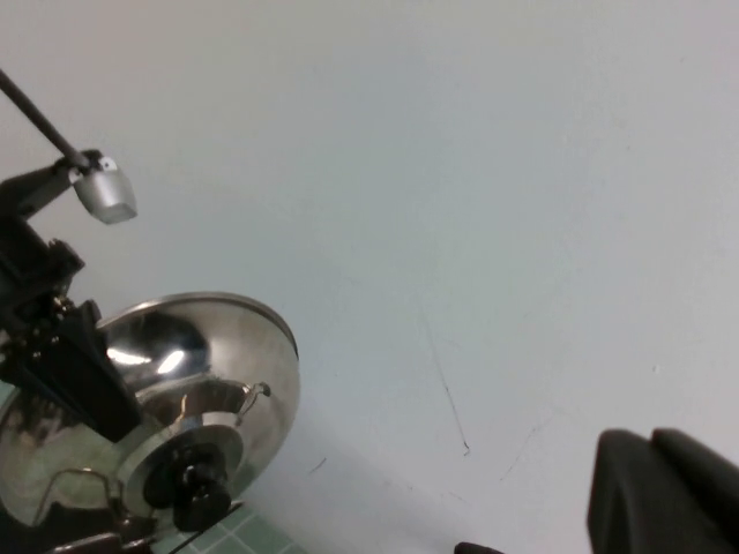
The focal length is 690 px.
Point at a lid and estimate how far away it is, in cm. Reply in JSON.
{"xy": [206, 360], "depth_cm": 40.5}
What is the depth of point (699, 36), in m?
0.449
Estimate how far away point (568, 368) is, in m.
0.531
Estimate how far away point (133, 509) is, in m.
0.405
